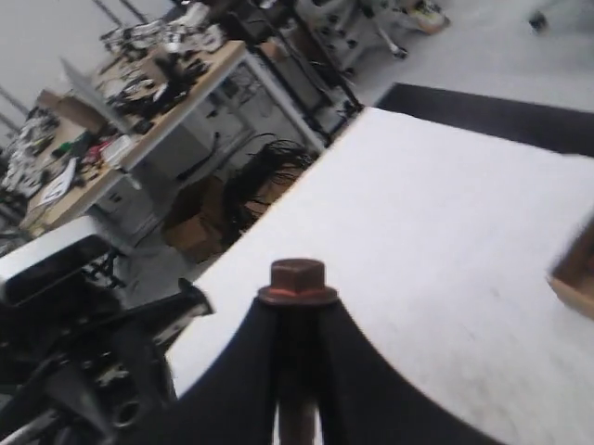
**Is the spot at pixel (417, 67) further away from the camera than the copper-coloured bolt at (297, 279)? Answer yes or no.**
Yes

**Depth reading at the spot at pixel (89, 391)? I need it in centimeters.**
27.5cm

**What's the distance between the spot at pixel (417, 67) and the copper-coloured bolt at (297, 279)? I need it in centimeters.**
242.9cm

